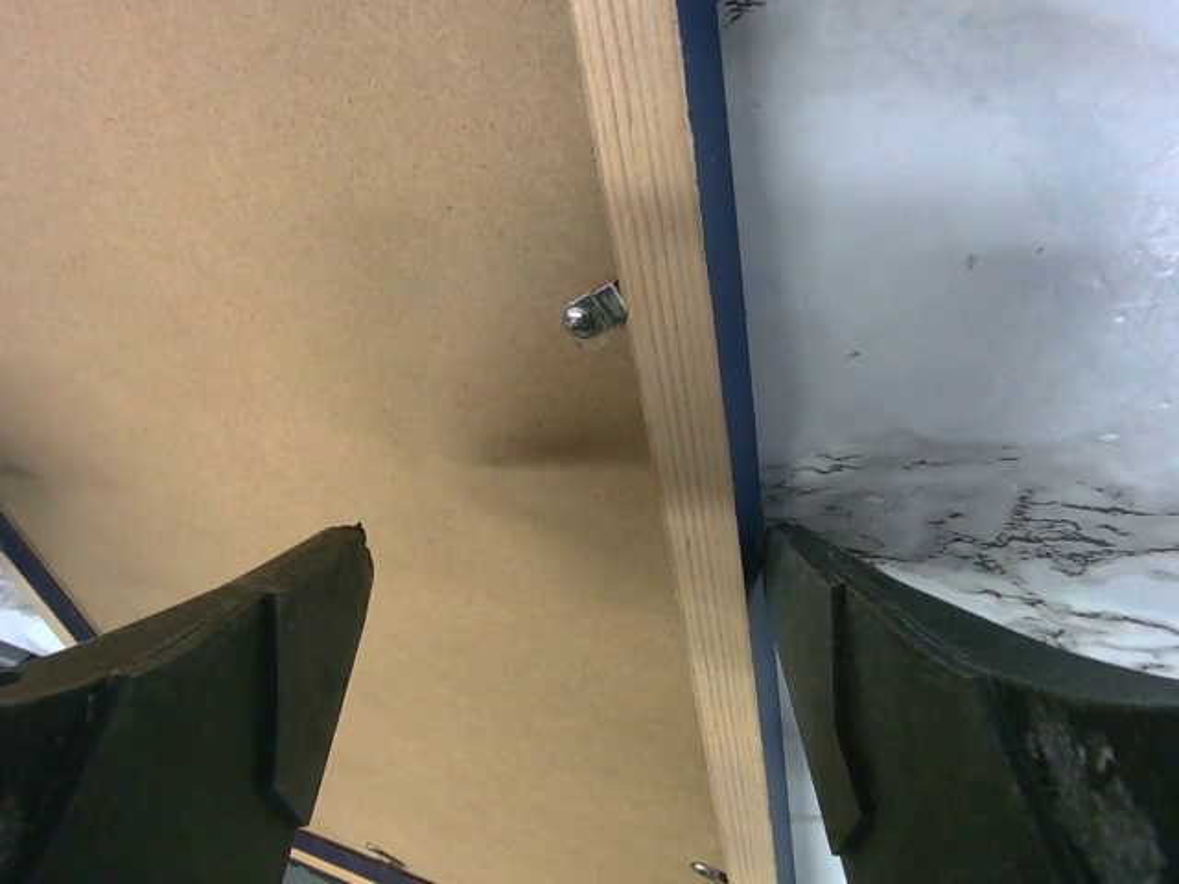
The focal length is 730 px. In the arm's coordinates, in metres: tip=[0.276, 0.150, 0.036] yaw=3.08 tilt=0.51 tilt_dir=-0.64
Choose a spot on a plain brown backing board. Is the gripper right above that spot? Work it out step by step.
Plain brown backing board: at (304, 229)
Where the gripper would land: (598, 495)
Gap right in the picture: about -0.068 m
Gap up in the picture: about 0.052 m
Picture right, in the arm's axes = (cos(yaw), sin(yaw)) = (cos(3.08), sin(3.08)) = (-0.998, 0.062)
Picture up, in the arm's axes = (-sin(yaw), cos(yaw)) = (-0.062, -0.998)
Move = gap right * picture right + gap up * picture up = -0.068 * (-0.998, 0.062) + 0.052 * (-0.062, -0.998) = (0.065, -0.056) m
Goal = tip + move = (0.276, 0.150) + (0.065, -0.056) = (0.341, 0.094) m
Distance to move = sqrt(0.065^2 + (-0.056)^2) = 0.086 m
Lined up (within 0.02 m)? 0.086 >= 0.02, so no
